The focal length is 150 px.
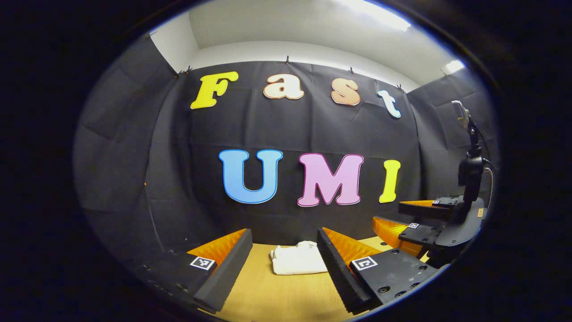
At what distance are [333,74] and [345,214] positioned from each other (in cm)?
101.1

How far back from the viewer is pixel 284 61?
0.784 meters

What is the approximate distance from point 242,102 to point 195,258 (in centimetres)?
86.1

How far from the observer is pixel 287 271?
43.0 centimetres

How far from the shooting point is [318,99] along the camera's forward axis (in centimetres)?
74.0

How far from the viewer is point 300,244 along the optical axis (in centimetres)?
69.4

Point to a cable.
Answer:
[492, 178]

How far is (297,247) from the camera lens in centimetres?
67.3

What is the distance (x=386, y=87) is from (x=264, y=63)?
36.55 inches

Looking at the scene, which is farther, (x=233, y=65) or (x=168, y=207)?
(x=233, y=65)

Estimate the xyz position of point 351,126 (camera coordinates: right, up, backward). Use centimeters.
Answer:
(37.6, 24.8, -73.5)

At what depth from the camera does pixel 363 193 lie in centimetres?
71.2

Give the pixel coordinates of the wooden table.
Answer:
[276, 295]

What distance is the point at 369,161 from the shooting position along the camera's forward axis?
28.21 inches

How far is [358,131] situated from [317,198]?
48.9cm

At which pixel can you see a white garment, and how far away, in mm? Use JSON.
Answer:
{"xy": [296, 260], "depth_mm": 534}

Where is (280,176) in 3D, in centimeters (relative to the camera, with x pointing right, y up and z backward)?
(-2.7, -6.8, -73.1)

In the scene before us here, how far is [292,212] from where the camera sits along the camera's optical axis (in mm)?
724
